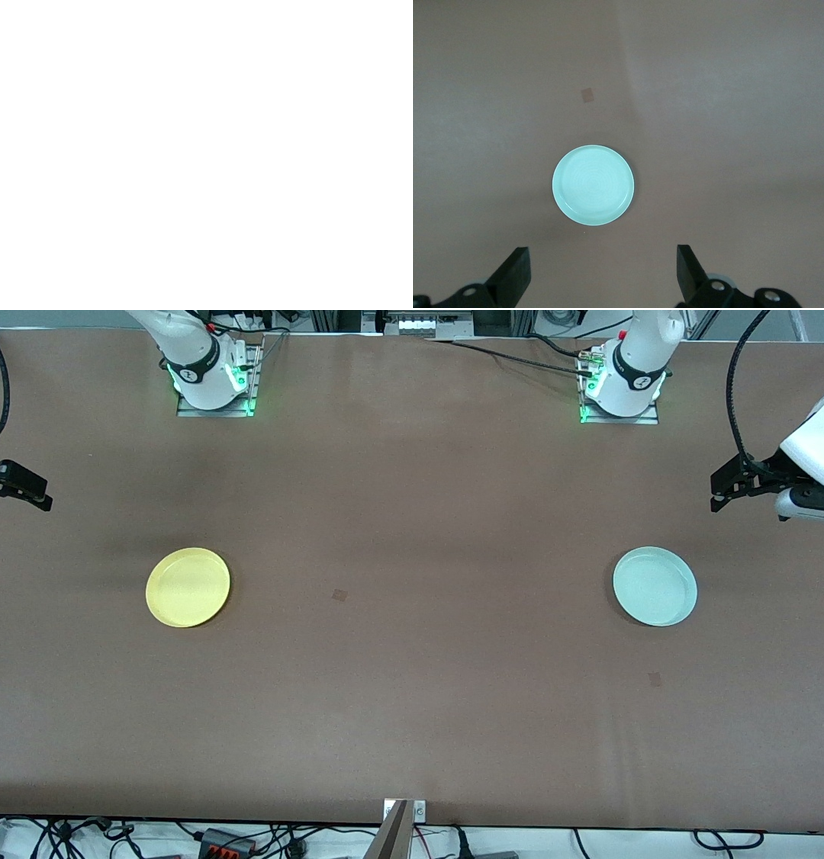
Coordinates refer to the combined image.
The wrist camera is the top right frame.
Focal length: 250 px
### Is the green plate at (594, 185) on the gripper's right or left side?
left

### How far does the hand have to reach forward to get level with the green plate at (594, 185)? Report lengths in cm.
~40.8 cm

